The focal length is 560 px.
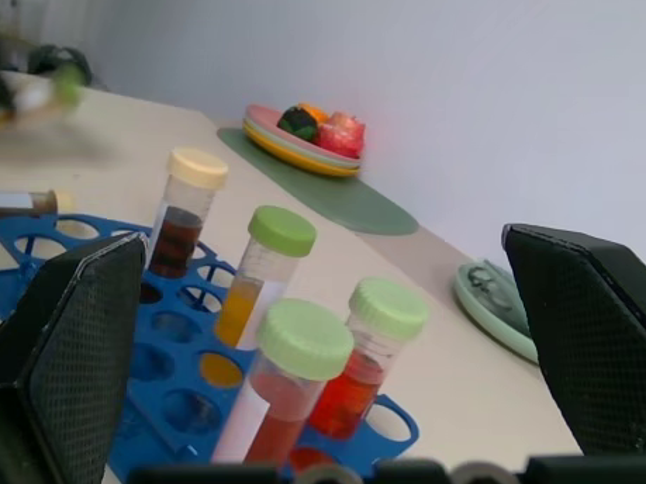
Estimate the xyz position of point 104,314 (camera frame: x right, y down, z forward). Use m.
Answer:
(-0.032, 0.011, 0.079)

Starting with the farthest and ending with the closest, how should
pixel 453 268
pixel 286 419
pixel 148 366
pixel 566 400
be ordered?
pixel 453 268, pixel 148 366, pixel 286 419, pixel 566 400

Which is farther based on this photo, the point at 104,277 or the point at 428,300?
the point at 428,300

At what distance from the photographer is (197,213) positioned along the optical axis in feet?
1.024

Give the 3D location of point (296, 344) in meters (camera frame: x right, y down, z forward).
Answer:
(-0.009, 0.033, 0.178)

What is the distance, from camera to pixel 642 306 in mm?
70

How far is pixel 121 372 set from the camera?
3.36 inches

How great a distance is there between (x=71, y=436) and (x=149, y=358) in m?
0.205

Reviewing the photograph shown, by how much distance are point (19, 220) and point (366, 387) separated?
0.711 feet

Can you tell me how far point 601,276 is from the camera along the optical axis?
7.6 centimetres

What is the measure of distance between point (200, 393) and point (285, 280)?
6.8 cm

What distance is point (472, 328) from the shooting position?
0.575 metres

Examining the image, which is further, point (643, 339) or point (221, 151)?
point (221, 151)

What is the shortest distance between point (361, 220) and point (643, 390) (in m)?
0.665

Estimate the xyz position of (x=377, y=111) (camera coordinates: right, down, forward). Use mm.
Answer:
(85, -204, 879)

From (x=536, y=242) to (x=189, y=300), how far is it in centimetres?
26.2

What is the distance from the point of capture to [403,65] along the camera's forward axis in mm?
848

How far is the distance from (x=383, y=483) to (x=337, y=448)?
0.224 m

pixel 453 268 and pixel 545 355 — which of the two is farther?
pixel 453 268

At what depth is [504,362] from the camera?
53.3cm

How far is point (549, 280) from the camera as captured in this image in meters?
0.089

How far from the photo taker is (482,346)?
21.47 inches

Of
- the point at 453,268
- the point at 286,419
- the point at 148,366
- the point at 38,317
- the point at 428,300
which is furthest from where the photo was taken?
the point at 453,268
